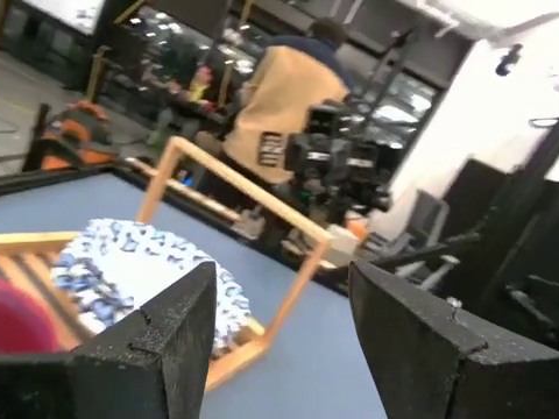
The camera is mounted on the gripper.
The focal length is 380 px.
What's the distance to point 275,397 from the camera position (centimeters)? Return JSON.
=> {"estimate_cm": 39.8}
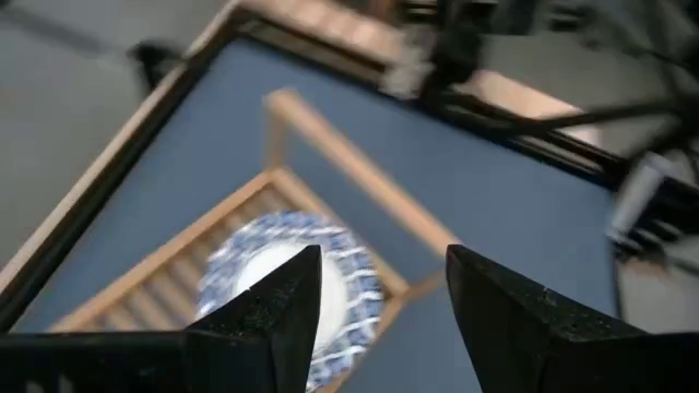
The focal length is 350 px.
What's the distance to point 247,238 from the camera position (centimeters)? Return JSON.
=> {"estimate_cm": 39.2}
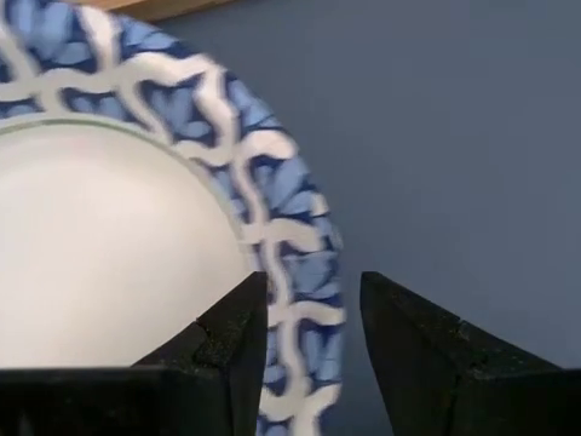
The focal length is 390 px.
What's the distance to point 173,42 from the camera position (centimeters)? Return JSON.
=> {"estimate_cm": 11.3}
